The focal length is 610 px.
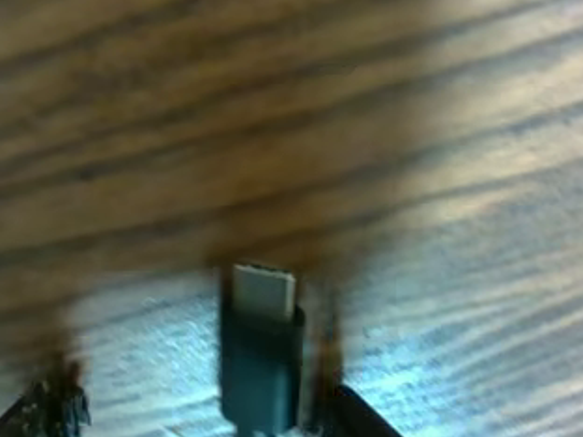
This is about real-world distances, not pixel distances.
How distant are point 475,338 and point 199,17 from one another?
65 millimetres

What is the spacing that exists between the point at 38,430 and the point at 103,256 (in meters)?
0.024

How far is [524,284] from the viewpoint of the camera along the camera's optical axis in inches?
3.86

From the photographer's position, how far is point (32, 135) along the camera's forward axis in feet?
0.248

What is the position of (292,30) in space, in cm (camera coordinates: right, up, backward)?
(0.0, 2.3, -7.5)

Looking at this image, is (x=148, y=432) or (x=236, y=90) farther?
(x=148, y=432)

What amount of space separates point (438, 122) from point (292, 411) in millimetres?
48

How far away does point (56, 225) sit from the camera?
0.081 meters

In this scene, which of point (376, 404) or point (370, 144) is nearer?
point (370, 144)

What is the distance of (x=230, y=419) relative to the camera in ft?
0.318

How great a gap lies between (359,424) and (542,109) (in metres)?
0.048

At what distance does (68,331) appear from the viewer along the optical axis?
8.9 cm

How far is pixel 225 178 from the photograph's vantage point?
0.082 meters

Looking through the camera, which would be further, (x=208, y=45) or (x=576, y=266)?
(x=576, y=266)

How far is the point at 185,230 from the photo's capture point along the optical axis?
0.085 m

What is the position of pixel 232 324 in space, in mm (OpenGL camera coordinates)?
(-9, -16, -91)

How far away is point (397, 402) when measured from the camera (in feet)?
0.341

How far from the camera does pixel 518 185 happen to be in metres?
0.090

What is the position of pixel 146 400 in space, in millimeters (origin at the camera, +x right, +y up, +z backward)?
(-23, -29, -97)

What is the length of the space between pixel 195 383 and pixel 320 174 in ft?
0.130

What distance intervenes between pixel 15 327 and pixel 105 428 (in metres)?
0.024
